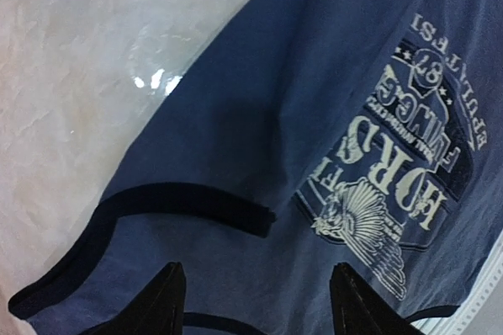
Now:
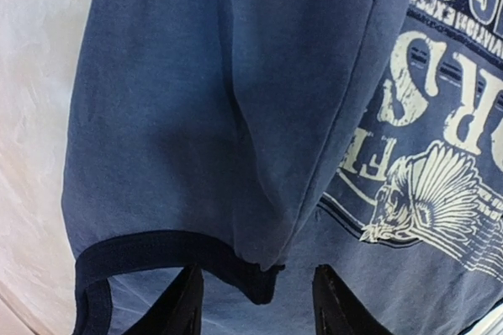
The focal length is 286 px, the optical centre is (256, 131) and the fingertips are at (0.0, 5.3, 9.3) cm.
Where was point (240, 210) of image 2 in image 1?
[253, 177]
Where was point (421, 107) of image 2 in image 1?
[359, 156]
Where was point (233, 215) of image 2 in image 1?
[246, 180]
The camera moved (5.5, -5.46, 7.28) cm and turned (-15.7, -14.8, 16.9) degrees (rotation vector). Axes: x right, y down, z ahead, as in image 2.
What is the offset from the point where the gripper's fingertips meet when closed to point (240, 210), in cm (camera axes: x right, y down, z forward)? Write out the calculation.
Match in image 1: (253, 177)
Lens distortion: small
Without the rotation = (253, 177) rotated by (15.7, 14.8, -16.9) degrees = (330, 87)
Parallax in y = 87 - 210 = -123 px
Pixels from centre = 87 - 131 = -44 px
Depth = (focal length * move down - pixels from centre * move ahead) / parallax = (286 * (-5.46) - (-44) * 7.28) / (-123) = (-1561.56 - (-320.32)) / (-123) = -1241.24 / (-123) = 10.1 cm
Right of the camera = (x - centre x) * depth / focal length = (240 - 256) * 10.1 / 286 = -0.6 cm
Down from the camera = (y - centre y) * depth / focal length = (210 - 131) * 10.1 / 286 = 2.8 cm
From the fingertips = (right, down, depth) - fingertips = (-0.6, 2.8, 10.1) - (0.0, 5.3, 9.3) = (-0.6, -2.5, 0.8) cm
Is that point where the fingertips would close? no
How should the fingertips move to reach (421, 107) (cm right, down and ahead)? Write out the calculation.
Match in image 1: (359, 156)
Lens distortion: large, but it mostly cancels out here
Without the rotation = (359, 156) rotated by (15.7, 14.8, -16.9) degrees = (449, 26)
Parallax in y = 26 - 107 = -81 px
Pixels from centre = 26 - 131 = -105 px
Depth = (focal length * move down - pixels from centre * move ahead) / parallax = (286 * (-5.46) - (-105) * 7.28) / (-81) = (-1561.56 - (-764.4)) / (-81) = -797.16 / (-81) = 9.8 cm
Right of the camera ~ 6.4 cm
Down from the camera ~ -0.9 cm
From the fingertips = (right, down, depth) - fingertips = (6.4, -0.9, 9.8) - (0.0, 5.3, 9.3) = (6.4, -6.2, 0.5) cm
Is that point where the fingertips would close? no
